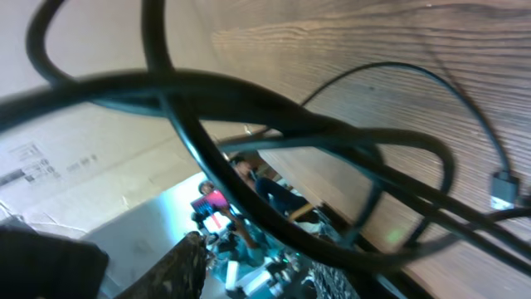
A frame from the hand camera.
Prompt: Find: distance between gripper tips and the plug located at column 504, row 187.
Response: 19.8 cm.

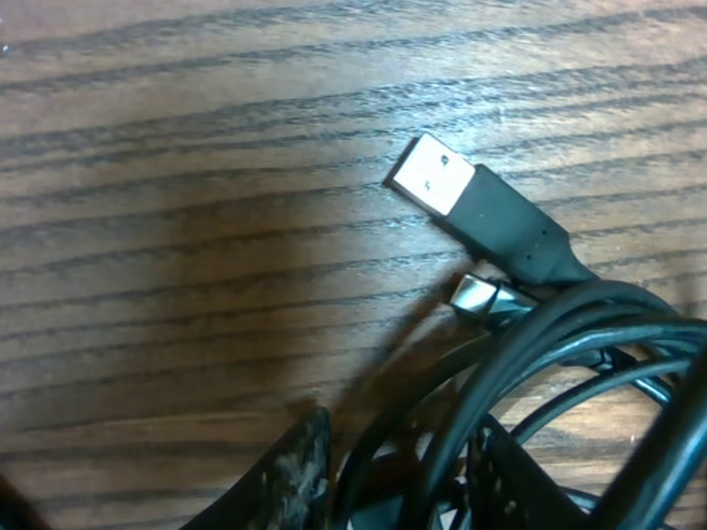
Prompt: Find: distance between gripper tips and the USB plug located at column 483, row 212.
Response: 4.8 cm.

